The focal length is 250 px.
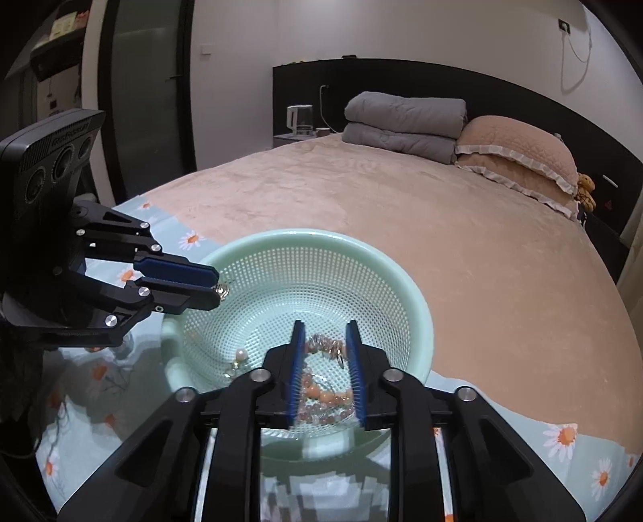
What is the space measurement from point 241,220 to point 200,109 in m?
1.670

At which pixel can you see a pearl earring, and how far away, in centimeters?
(240, 355), 22.0 centimeters

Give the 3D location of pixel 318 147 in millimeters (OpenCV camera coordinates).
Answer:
(-10, -542, 1029)

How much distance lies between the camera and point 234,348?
0.230 meters

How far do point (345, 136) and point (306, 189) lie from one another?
0.847 metres

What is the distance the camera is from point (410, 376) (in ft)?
0.253

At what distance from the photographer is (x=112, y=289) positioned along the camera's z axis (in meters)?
0.099

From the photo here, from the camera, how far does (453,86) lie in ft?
3.340

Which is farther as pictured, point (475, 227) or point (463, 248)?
point (475, 227)

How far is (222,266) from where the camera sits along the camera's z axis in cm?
22.5

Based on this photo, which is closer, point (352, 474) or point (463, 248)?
point (352, 474)

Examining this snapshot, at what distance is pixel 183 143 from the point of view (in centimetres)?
146.2

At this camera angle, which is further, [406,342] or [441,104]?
[441,104]

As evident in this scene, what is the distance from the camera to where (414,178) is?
2.329 ft

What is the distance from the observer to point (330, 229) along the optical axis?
0.410 meters

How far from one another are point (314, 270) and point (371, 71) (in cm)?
170.8

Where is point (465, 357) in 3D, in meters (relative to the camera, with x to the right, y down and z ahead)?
(0.156, 0.097, 0.221)

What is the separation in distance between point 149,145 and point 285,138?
99.2 centimetres
